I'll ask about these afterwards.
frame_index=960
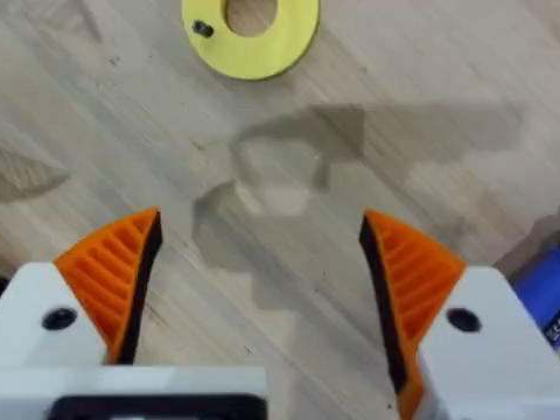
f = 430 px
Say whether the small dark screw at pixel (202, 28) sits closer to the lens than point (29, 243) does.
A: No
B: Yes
B
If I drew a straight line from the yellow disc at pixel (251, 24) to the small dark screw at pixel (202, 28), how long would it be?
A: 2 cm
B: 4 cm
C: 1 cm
B
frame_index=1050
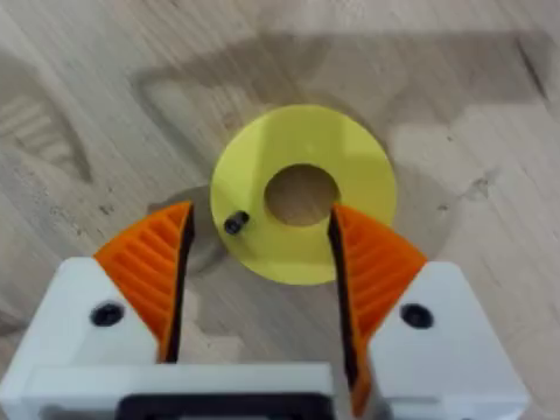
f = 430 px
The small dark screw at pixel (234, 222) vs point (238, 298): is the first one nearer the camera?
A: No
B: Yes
B
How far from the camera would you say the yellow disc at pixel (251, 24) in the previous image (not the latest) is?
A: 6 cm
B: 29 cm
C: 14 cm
B
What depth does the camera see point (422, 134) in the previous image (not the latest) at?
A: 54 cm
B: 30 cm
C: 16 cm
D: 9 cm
B
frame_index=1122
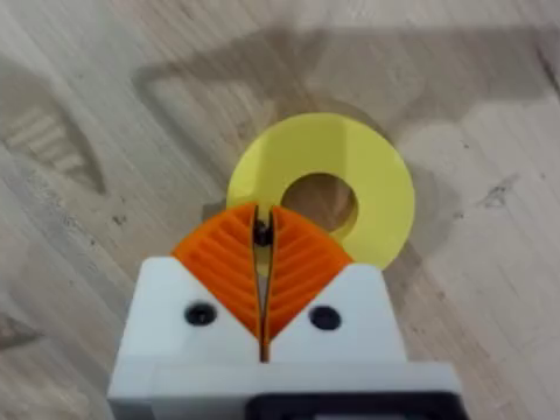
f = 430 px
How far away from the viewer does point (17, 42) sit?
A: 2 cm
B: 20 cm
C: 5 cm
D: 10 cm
B
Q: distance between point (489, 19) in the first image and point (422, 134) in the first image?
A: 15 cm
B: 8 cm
B
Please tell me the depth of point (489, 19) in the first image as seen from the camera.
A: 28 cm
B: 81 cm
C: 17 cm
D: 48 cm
A
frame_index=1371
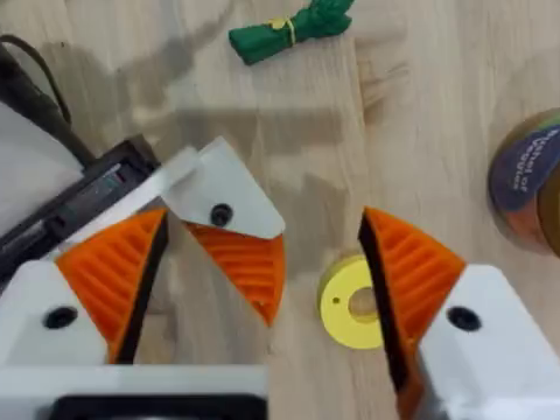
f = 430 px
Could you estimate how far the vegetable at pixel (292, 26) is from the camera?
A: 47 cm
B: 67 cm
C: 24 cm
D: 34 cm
D
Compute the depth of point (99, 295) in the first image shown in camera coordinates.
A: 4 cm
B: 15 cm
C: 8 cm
B
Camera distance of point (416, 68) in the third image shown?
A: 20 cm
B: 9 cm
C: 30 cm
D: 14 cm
A
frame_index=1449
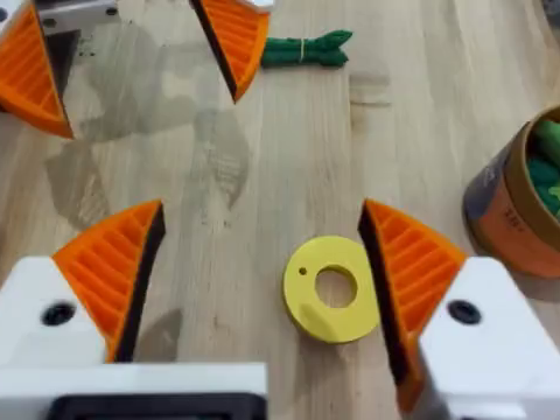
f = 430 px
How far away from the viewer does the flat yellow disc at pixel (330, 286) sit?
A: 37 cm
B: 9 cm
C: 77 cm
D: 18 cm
A
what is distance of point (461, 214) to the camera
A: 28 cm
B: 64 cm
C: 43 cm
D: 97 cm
C
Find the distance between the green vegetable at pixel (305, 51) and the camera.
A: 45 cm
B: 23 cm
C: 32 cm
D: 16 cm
A
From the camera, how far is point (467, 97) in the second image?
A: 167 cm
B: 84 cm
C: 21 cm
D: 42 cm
C
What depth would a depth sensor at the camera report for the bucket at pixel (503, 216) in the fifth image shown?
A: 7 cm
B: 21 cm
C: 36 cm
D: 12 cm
C
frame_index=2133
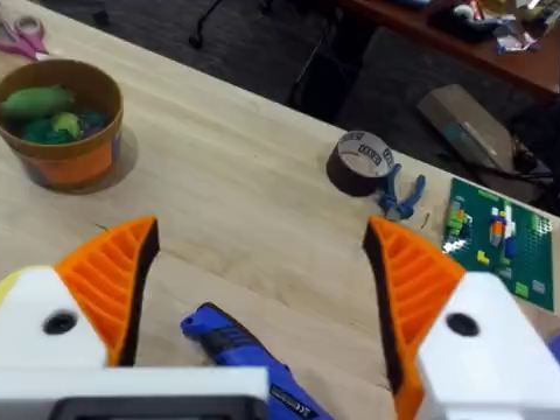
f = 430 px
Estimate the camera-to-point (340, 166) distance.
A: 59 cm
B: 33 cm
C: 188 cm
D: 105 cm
A
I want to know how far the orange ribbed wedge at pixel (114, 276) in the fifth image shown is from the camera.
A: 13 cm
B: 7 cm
A
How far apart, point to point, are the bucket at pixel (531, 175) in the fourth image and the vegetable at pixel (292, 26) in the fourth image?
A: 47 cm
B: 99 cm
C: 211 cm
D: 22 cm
D
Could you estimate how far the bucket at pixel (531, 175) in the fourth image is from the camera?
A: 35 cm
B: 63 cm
A
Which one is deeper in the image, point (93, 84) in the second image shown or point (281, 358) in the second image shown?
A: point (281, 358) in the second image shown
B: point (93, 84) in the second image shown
A
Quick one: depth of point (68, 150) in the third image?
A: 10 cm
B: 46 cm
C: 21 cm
C
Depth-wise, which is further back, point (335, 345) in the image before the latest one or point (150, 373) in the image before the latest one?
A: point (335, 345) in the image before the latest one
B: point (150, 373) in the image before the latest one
A
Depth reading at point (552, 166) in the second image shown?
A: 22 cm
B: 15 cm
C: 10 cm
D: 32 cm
A
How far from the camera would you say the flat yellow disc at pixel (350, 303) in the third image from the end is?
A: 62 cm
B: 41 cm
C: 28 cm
B
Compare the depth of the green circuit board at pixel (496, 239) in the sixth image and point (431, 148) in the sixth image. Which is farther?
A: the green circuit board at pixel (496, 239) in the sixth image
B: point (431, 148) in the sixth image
B
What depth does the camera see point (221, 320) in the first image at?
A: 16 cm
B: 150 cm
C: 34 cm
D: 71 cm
C
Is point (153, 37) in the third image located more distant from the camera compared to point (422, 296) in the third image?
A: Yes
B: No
B
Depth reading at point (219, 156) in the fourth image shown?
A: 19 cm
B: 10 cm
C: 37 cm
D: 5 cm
A
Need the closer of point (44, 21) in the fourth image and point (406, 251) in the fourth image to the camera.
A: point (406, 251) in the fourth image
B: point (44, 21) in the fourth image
A
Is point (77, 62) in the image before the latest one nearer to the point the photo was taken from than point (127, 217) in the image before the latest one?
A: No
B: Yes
A
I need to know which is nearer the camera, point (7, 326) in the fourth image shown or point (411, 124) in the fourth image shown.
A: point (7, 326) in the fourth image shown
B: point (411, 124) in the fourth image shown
A
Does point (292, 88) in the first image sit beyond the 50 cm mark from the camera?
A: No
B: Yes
A
